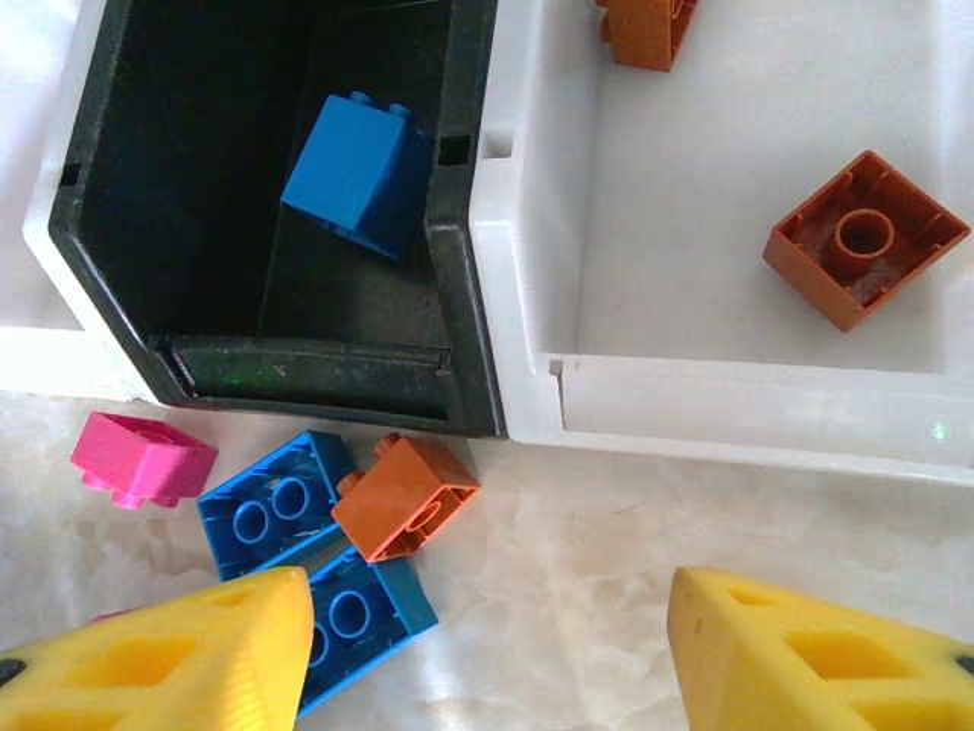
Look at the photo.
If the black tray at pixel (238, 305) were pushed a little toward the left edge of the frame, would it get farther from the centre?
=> Yes.
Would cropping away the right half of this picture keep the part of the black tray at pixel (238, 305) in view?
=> Yes.
